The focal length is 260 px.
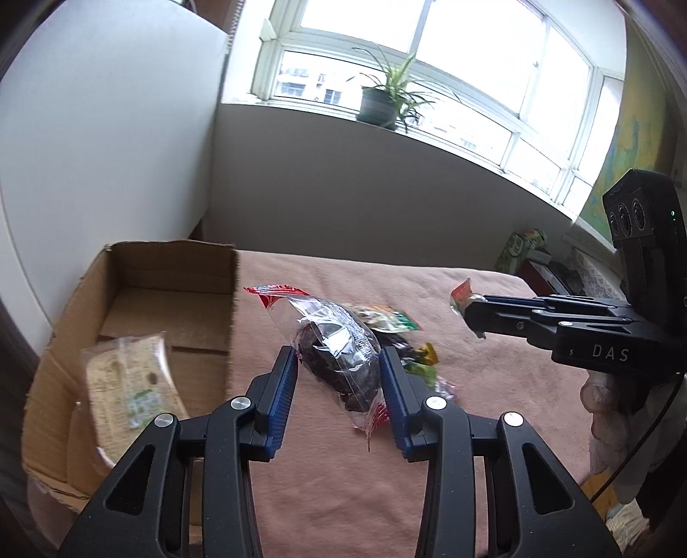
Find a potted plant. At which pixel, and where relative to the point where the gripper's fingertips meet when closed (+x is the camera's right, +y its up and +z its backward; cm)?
[382,103], offset (13.0, 56.6, -50.1)

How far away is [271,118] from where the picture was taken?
0.570 meters

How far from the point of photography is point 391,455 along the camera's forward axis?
0.192 meters

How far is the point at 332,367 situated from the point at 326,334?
14mm

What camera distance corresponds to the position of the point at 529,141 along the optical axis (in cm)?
130.3

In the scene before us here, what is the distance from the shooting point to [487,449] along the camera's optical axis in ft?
0.199

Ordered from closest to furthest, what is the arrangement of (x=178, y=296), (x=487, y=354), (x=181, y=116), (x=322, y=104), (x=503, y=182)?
(x=178, y=296), (x=487, y=354), (x=181, y=116), (x=503, y=182), (x=322, y=104)

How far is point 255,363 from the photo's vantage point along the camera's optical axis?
0.765ft

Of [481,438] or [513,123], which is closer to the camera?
[481,438]

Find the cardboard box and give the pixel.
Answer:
(172, 275)

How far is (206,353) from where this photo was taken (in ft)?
0.725

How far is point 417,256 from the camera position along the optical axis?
2.965ft

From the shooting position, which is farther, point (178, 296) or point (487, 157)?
point (487, 157)

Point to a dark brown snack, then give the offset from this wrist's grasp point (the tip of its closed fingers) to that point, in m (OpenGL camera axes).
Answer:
[339,356], offset (0.001, 0.006, 0.027)

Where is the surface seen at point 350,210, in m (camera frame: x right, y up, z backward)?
(0.036, 0.226, -0.769)

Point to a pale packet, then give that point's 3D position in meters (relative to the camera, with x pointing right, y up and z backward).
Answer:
(129, 386), at (-0.153, -0.074, -0.137)

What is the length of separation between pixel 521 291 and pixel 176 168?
0.764 meters

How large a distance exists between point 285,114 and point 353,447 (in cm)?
70.5

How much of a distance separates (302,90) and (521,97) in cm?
146.1

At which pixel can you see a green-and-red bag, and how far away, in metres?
(387, 320), 0.277 metres

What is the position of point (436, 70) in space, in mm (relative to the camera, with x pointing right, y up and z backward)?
(550, 1214, -1043)

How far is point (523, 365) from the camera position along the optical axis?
30.1 centimetres
